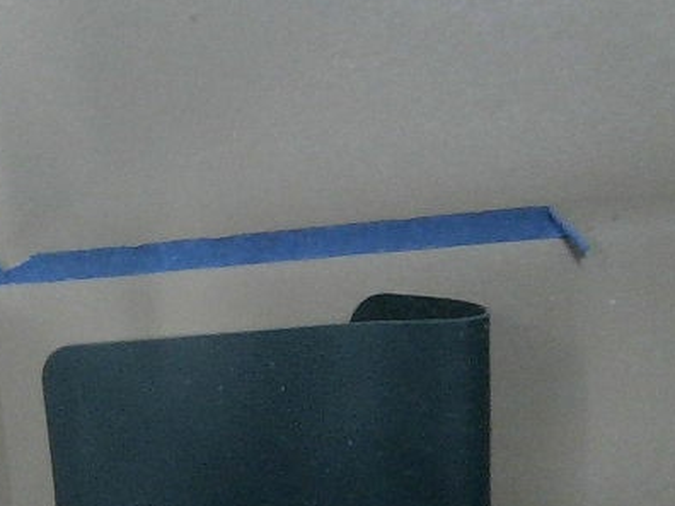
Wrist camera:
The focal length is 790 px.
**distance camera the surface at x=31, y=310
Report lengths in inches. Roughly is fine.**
It's roughly 10 inches from the lens.

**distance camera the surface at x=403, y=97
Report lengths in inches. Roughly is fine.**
It's roughly 9 inches from the lens.

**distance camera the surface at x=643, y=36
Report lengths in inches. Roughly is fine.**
It's roughly 9 inches from the lens.

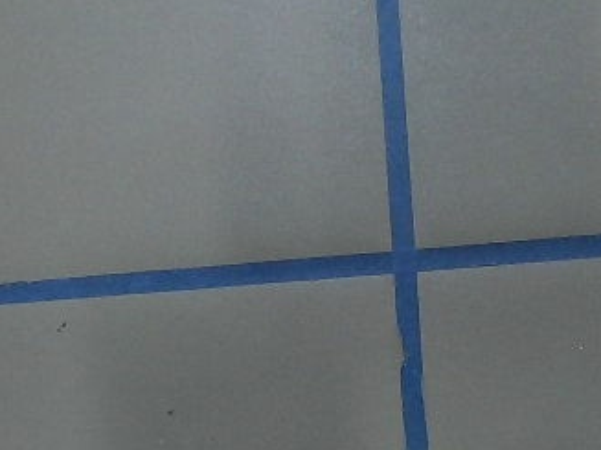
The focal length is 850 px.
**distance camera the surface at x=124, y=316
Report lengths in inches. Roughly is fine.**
It's roughly 15 inches from the lens.

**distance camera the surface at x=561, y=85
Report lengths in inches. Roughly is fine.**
It's roughly 15 inches from the lens.

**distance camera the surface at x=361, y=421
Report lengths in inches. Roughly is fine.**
It's roughly 14 inches from the lens.

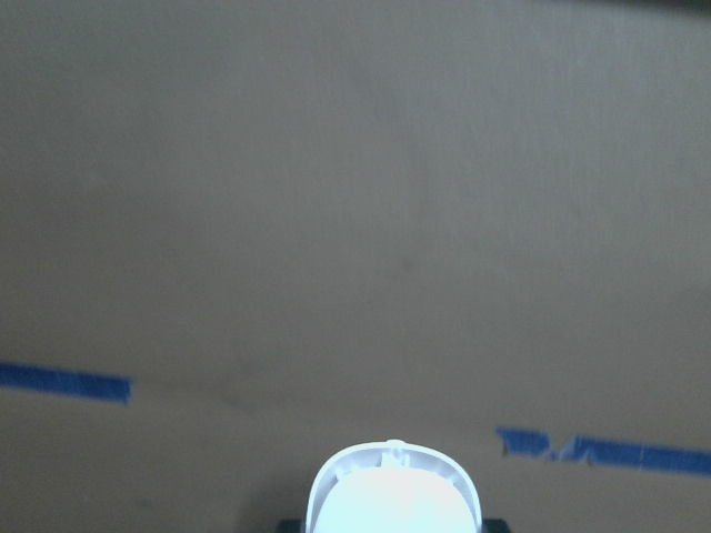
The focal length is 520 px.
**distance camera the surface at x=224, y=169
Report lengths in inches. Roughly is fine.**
It's roughly 9 inches from the lens.

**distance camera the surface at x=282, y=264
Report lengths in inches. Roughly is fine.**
It's roughly 9 inches from the lens.

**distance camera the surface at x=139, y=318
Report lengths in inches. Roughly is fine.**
It's roughly 9 inches from the lens.

